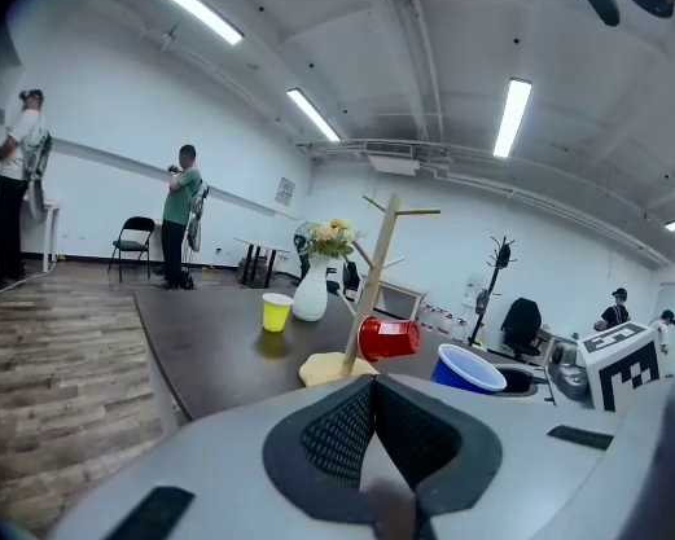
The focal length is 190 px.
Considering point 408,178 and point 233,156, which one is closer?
point 233,156

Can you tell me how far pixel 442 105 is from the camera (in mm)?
2105

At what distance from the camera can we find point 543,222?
86.20 inches

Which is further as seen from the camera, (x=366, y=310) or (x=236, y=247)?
(x=236, y=247)

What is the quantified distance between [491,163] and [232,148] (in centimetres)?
445.7

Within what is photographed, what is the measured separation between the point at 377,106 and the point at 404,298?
3.31 m

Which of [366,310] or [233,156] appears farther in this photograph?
[233,156]

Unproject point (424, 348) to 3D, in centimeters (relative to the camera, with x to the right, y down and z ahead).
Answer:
(26.8, 25.1, 54.8)

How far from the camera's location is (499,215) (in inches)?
102.80

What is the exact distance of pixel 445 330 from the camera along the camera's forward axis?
8.628 ft

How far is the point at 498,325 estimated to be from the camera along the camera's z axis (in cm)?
246.2

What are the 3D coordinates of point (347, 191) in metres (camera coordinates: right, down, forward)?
(0.198, -1.748, 4.180)

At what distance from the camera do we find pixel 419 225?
3.34 m

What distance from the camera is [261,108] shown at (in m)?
2.81

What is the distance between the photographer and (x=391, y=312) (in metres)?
3.47

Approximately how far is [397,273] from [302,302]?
10.373 ft

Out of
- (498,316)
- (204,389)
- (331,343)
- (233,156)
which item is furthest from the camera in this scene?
(233,156)

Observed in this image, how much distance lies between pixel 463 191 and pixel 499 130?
1655mm

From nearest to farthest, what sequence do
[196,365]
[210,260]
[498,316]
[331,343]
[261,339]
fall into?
[196,365] → [261,339] → [331,343] → [498,316] → [210,260]

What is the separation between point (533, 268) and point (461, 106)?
2764 millimetres

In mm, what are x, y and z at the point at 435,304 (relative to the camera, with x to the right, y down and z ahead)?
(1678, 602, 3053)

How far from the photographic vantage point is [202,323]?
38.7 centimetres

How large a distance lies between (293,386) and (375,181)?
4.22 meters
